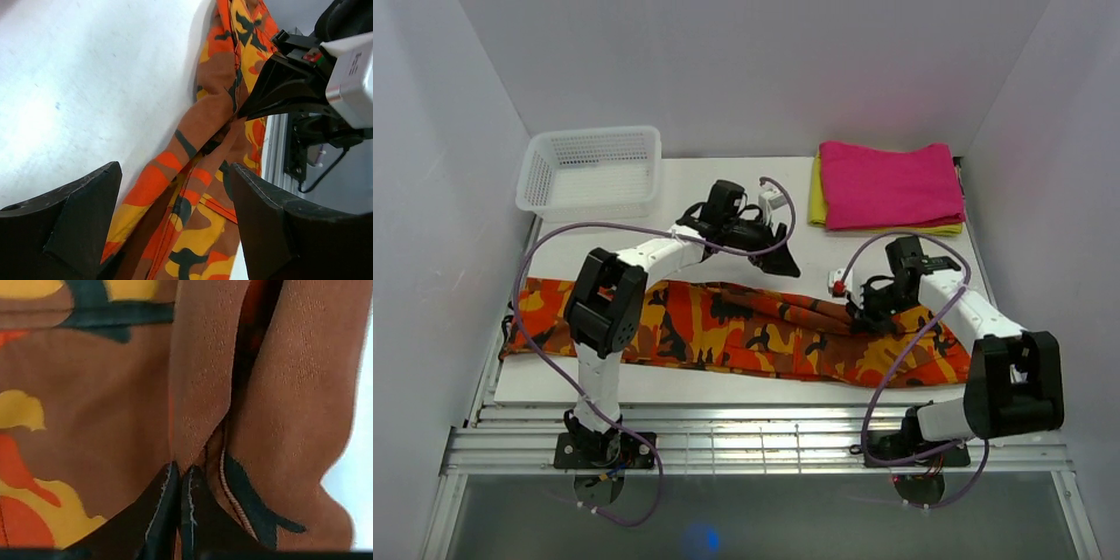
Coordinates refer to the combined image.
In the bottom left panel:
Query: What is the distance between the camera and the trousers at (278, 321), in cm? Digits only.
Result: 14.0
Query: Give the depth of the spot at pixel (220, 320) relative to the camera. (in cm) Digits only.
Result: 13.6
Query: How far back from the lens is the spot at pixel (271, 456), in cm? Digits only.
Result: 14.4
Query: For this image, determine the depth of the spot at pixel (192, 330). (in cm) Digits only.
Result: 13.6
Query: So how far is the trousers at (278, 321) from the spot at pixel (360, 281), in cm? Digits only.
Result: 3.0
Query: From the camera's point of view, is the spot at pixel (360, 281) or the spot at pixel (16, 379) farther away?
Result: spot at pixel (16, 379)
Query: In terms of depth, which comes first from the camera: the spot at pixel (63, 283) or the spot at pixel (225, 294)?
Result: spot at pixel (225, 294)
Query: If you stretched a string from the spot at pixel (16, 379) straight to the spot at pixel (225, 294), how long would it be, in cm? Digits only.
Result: 11.1
